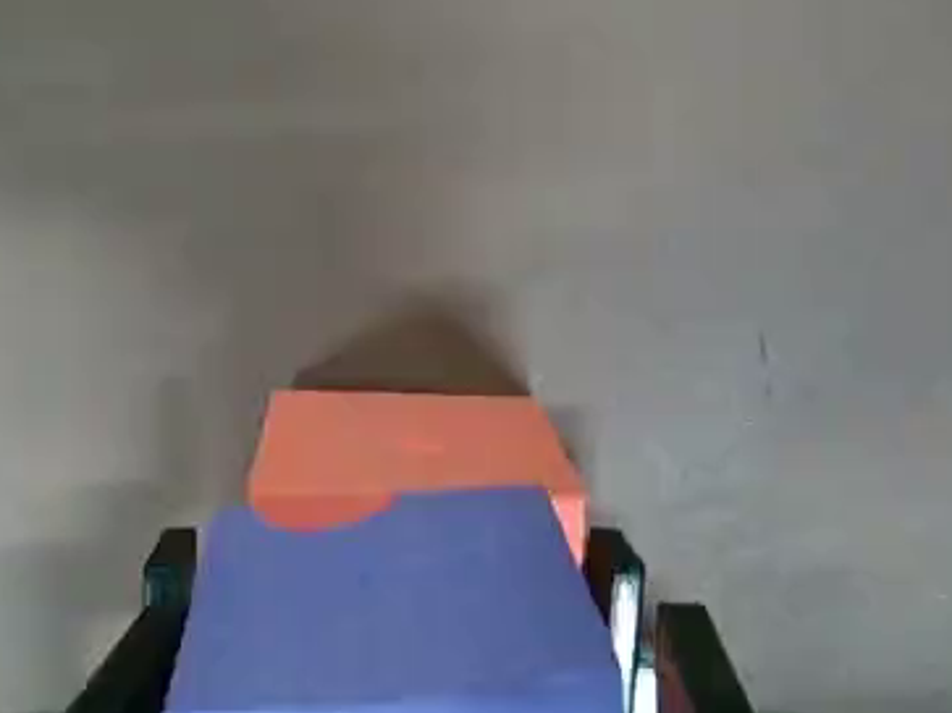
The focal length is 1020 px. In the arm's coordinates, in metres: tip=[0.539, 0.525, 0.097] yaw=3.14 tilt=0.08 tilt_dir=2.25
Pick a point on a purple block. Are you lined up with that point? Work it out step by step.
Purple block: at (394, 701)
Going straight down, the gripper lands at: (433, 629)
Gap right in the image ≈ -0.004 m
Gap up in the image ≈ 0.012 m (as if seen from straight overhead; perspective puts the point's pixel below the landing spot)
Image right, in the arm's axes = (cos(yaw), sin(yaw)) = (cos(3.14), sin(3.14)) = (-1.000, 0.002)
Image up, in the arm's axes = (-sin(yaw), cos(yaw)) = (-0.002, -1.000)
Move = gap right × image right + gap up × image up = -0.004 × (-1.000, 0.002) + 0.012 × (-0.002, -1.000) = (0.004, -0.012) m
Target = tip + move = (0.539, 0.525) + (0.004, -0.012) = (0.543, 0.513) m
Length of the move = √(0.004² + (-0.012)²) = 0.013 m
Lined up (within 0.02 m)? 0.013 < 0.02, so yes
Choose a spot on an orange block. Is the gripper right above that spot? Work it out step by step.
Orange block: at (337, 452)
Going straight down, the gripper lands at: (433, 629)
Gap right in the image ≈ -0.017 m
Gap up in the image ≈ 0.016 m
Image right, in the arm's axes = (cos(yaw), sin(yaw)) = (cos(3.14), sin(3.14)) = (-1.000, 0.002)
Image up, in the arm's axes = (-sin(yaw), cos(yaw)) = (-0.002, -1.000)
Move = gap right × image right + gap up × image up = -0.017 × (-1.000, 0.002) + 0.016 × (-0.002, -1.000) = (0.017, -0.016) m
Target = tip + move = (0.539, 0.525) + (0.017, -0.016) = (0.556, 0.509) m
Length of the move = √(0.017² + (-0.016)²) = 0.023 m
Lined up (within 0.02 m)? 0.023 ≥ 0.02, so no
